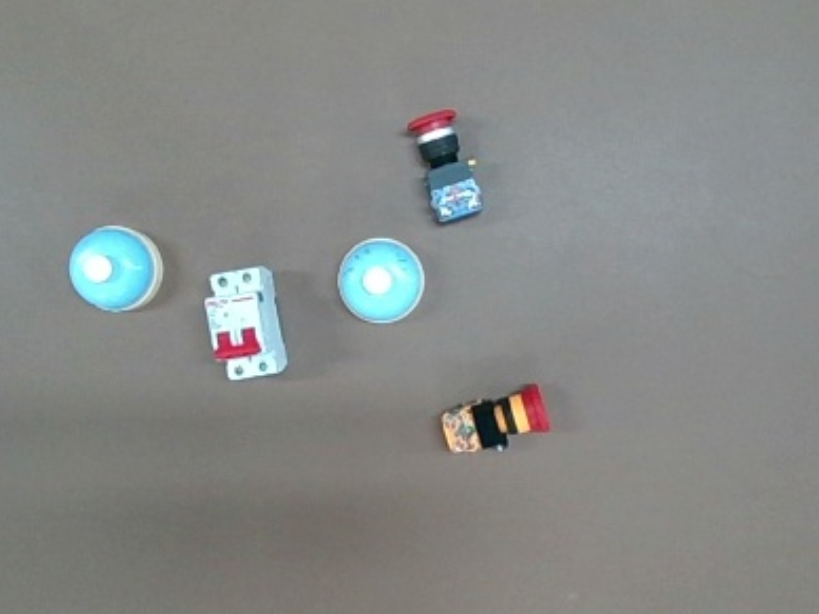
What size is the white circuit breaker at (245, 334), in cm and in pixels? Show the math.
True size ≈ 7.5 cm
Edges: (235, 271), (253, 375)
Size in the image = √((253 − 235)² + (375 − 271)²) = 106 px
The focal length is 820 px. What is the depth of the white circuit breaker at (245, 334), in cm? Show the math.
Distance from the camera = focal length × true size / size in the image = 820 × 7.5 / 106 = 58.0 cm
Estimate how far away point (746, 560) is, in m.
0.644
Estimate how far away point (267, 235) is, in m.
0.620
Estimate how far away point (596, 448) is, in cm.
63.5
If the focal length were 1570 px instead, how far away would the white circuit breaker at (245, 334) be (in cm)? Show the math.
Distance from the camera = focal length × true size / size in the image = 1570 × 7.5 / 106 = 111.1 cm
